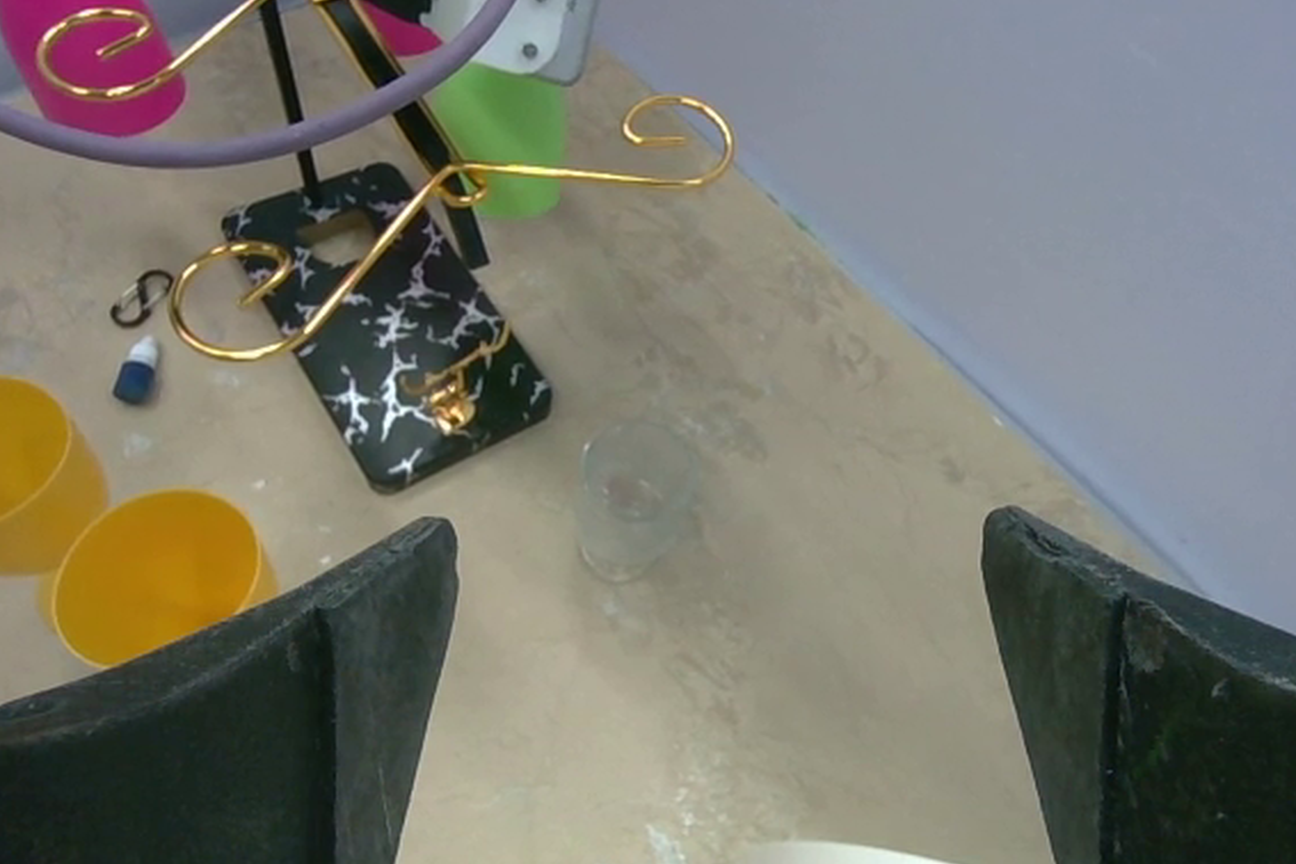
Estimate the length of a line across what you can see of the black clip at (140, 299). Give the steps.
Actual span ≈ 5.1 cm
Edges: (116, 324), (168, 272)
Span in the image = √((168 - 116)² + (324 - 272)²) = 74 px
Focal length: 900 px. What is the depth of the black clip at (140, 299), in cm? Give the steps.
Depth = focal length · actual span / span in the image = 900 · 5.1 / 74 = 62.0 cm
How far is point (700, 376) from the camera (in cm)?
70.0
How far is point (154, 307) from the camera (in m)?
0.64
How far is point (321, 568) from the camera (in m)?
0.57
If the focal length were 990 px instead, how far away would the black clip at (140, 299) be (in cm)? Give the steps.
Depth = focal length · actual span / span in the image = 990 · 5.1 / 74 = 68.2 cm
